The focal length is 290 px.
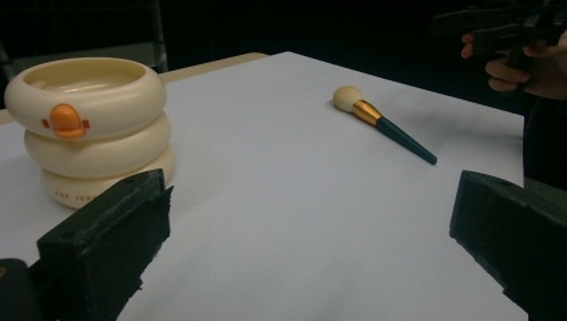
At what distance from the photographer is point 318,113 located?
0.437 metres

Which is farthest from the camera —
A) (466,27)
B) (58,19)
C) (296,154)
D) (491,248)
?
(58,19)

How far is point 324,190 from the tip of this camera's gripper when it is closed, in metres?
0.180

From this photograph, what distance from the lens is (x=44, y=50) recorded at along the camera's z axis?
1442 mm

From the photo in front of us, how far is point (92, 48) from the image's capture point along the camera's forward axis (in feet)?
5.182

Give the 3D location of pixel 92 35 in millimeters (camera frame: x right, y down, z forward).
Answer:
(-1028, -675, 1551)

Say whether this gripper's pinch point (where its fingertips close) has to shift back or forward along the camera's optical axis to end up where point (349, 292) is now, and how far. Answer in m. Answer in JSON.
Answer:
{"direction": "forward", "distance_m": 0.088}

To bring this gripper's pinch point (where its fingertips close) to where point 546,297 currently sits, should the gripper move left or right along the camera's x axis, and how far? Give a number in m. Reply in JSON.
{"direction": "right", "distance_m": 0.048}

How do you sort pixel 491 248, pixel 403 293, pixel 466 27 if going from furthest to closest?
pixel 466 27
pixel 403 293
pixel 491 248

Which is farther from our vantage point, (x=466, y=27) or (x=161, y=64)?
(x=161, y=64)

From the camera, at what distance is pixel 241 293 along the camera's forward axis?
0.192 metres

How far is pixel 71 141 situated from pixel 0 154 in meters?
0.161

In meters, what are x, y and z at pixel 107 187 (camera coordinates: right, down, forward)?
(-0.134, 0.021, 0.220)

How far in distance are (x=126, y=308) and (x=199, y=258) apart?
0.053 metres

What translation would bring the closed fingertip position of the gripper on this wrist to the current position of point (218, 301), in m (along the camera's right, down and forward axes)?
(-0.051, 0.083, 0.072)

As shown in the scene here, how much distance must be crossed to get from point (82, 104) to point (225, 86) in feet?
1.044

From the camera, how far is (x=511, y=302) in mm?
207

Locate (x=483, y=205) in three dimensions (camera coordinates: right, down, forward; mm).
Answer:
(54, 12, 77)

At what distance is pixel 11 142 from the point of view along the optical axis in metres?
0.300

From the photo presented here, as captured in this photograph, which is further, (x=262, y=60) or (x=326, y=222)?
(x=262, y=60)

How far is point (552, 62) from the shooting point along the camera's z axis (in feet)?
1.136

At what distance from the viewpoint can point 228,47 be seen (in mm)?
1629

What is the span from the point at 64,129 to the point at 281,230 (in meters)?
0.168

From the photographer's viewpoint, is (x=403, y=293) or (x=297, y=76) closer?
(x=403, y=293)

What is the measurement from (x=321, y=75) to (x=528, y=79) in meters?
0.327

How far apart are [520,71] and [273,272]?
0.389m

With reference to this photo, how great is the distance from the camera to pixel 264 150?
1.112 ft
